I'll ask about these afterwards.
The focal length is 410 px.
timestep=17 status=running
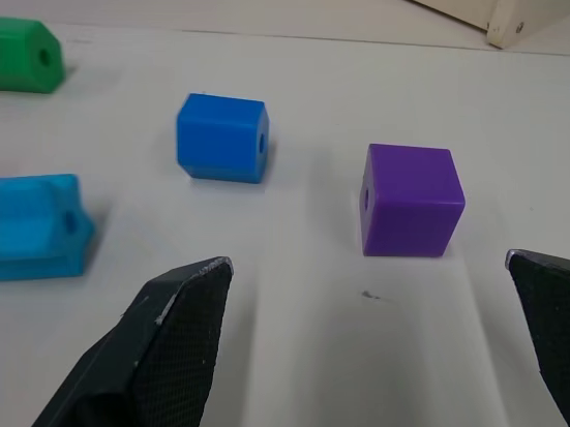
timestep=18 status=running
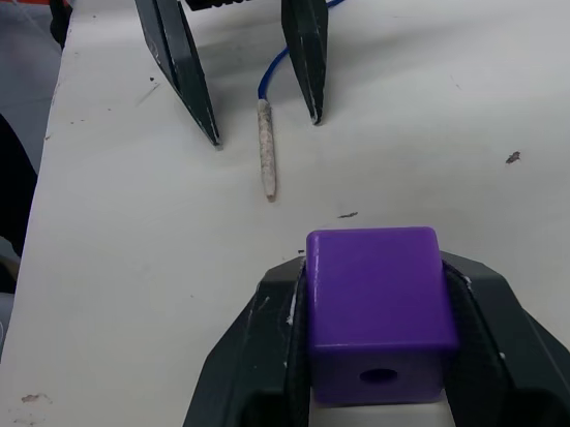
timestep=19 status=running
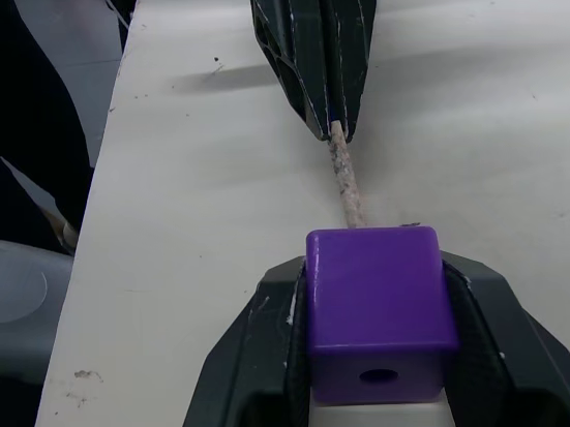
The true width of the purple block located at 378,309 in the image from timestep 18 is 1 inch.
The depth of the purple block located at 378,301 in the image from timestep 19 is 3 inches.
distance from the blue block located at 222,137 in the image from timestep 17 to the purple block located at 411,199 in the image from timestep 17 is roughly 3 inches
